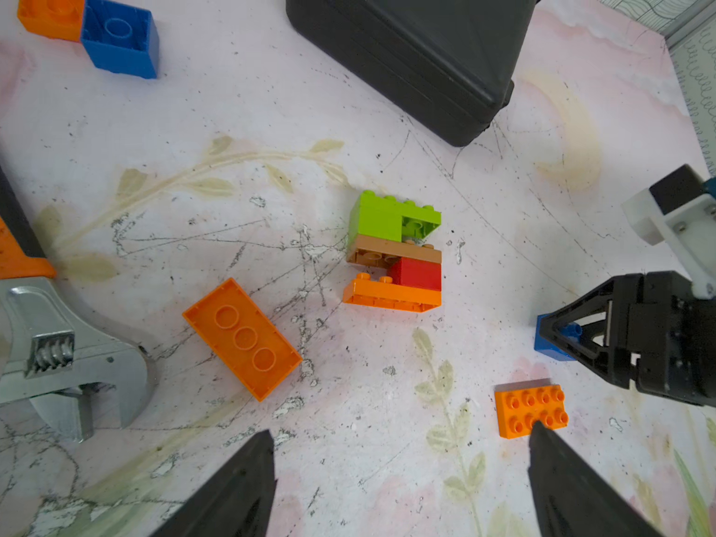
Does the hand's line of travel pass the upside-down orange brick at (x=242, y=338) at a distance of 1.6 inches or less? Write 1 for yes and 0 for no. 0
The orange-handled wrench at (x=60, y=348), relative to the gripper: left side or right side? left
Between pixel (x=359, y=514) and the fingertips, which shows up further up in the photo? the fingertips
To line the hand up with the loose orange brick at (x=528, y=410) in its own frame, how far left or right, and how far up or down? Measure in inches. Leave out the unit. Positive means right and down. [4.0, 4.6]
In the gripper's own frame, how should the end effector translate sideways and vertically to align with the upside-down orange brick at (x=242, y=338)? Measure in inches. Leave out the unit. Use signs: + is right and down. [-3.7, 1.1]
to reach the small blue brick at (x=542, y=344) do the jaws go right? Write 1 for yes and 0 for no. 1
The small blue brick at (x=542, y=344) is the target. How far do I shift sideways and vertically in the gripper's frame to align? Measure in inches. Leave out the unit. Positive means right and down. [4.8, 3.5]
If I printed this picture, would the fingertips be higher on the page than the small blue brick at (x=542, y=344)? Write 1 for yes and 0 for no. 0
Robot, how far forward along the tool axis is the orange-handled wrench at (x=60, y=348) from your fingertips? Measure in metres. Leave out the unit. 0.058
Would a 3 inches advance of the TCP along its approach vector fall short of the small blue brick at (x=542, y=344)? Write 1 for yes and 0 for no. 1
